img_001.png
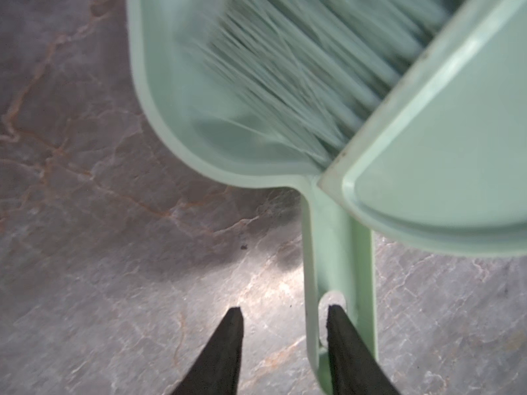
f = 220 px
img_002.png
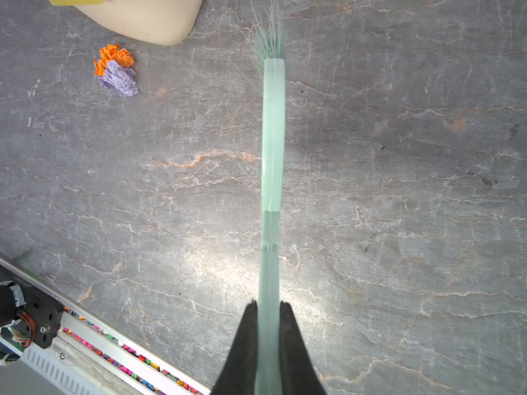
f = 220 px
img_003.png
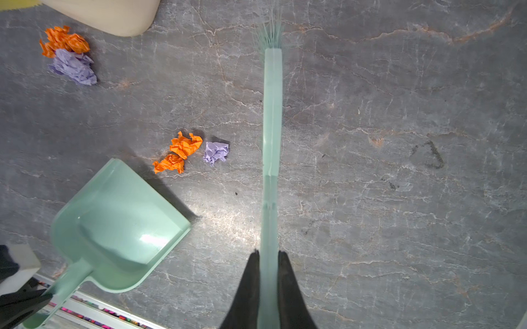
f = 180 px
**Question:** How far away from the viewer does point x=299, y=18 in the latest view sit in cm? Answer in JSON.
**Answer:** {"estimate_cm": 25.4}

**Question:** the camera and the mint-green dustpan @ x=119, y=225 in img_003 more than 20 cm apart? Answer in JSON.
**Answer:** {"estimate": true}

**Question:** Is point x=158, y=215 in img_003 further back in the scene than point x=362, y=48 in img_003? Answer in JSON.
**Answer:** {"estimate": true}

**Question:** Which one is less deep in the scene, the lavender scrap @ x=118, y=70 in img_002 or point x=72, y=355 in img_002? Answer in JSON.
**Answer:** {"estimate": "lavender scrap @ x=118, y=70 in img_002"}

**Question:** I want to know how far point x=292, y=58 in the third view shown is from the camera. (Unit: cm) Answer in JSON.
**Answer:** {"estimate_cm": 26.0}

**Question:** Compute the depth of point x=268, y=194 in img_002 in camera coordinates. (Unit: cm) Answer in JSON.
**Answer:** {"estimate_cm": 9.7}

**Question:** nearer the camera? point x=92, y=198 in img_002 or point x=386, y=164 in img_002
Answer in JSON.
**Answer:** {"estimate": "point x=386, y=164 in img_002"}

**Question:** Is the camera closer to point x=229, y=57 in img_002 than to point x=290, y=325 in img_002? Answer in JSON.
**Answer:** {"estimate": false}

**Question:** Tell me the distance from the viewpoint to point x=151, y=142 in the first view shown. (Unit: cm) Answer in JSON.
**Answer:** {"estimate_cm": 10.4}

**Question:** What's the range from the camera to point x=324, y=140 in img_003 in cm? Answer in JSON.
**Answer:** {"estimate_cm": 26.9}

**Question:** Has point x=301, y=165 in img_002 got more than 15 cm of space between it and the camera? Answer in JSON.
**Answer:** {"estimate": true}

